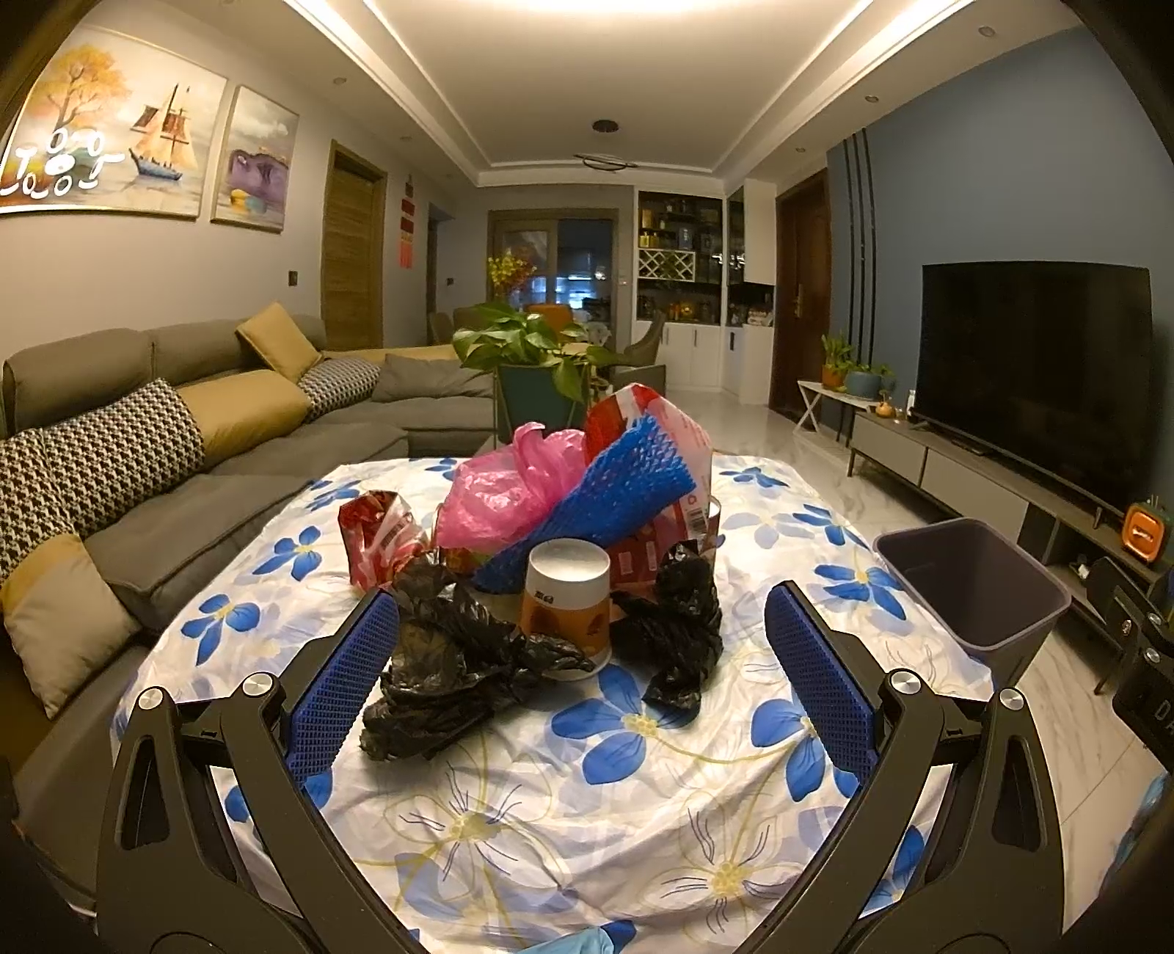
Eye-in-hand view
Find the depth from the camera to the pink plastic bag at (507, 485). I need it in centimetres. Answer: 30.6 centimetres
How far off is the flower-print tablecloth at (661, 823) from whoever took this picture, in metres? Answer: 0.174 metres
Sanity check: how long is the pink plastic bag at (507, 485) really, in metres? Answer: 0.124 metres
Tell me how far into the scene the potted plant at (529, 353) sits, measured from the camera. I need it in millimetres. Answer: 701 millimetres
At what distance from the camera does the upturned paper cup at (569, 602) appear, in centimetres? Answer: 25.8 centimetres
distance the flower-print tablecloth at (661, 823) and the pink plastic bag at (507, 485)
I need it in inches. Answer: 9.2 inches
